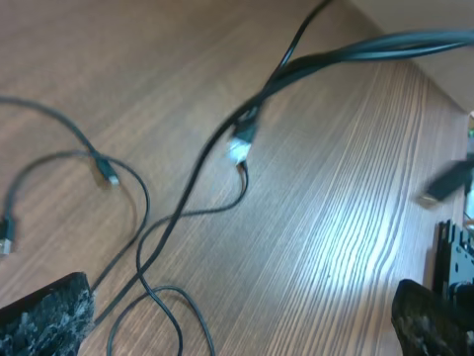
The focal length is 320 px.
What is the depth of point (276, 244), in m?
0.390
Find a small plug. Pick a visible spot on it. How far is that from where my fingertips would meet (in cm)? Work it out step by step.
Where the fingertips would meet: at (243, 292), depth ~ 9.5 cm
Small plug: at (5, 223), depth ~ 26.8 cm
Ahead = object depth - fingertip depth = 26.8 - 9.5 = 17.3 cm
Right of the fingertips ~ -20.3 cm
Down from the fingertips ~ 0.4 cm
Distance = sqrt(ahead**2 + right**2 + down**2) = sqrt(17.3**2 + (-20.3)**2 + 0.4**2) = 26.7 cm
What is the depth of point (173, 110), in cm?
39.7
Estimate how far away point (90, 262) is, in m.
0.291
